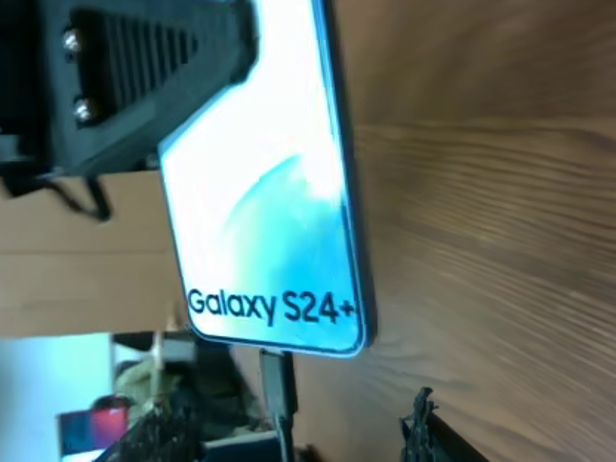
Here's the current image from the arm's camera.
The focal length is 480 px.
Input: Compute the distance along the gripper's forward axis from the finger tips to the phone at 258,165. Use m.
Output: 0.058
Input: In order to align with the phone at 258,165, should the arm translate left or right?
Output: left
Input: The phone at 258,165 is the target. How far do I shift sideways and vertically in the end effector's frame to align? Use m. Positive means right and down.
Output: -0.012, -0.039
